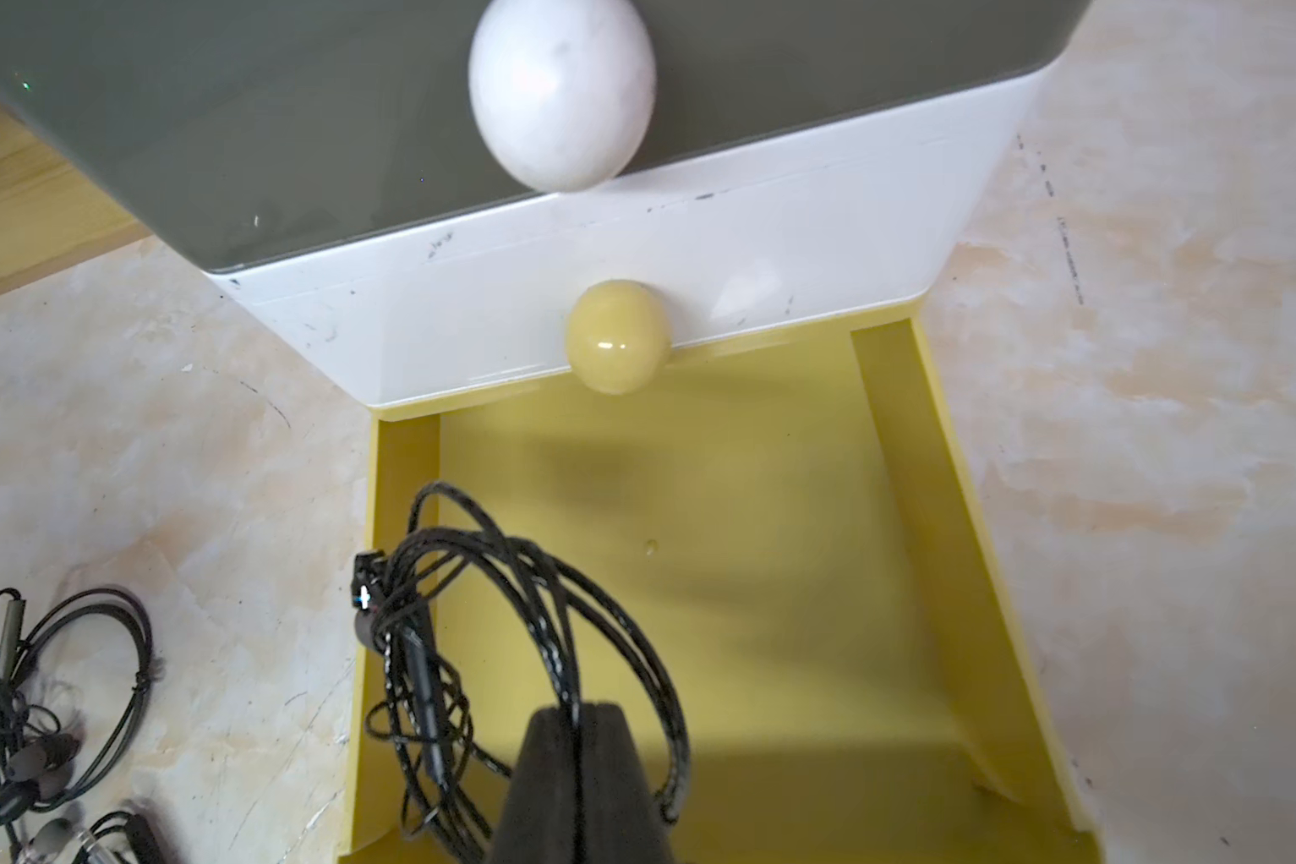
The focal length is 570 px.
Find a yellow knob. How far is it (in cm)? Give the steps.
Pixel: (619, 336)
Edge pixels: (565, 337), (670, 337)
Apparent size = 670 - 565 = 105 px
Actual size: about 2.8 cm
Distance from the camera = focal length * actual size / apparent size = 570 * 2.8 / 105 = 15.2 cm
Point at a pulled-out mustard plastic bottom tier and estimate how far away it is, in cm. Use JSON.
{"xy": [760, 502], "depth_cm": 23.1}
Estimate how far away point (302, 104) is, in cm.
10.4
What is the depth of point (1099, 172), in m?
0.259
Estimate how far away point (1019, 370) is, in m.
0.234
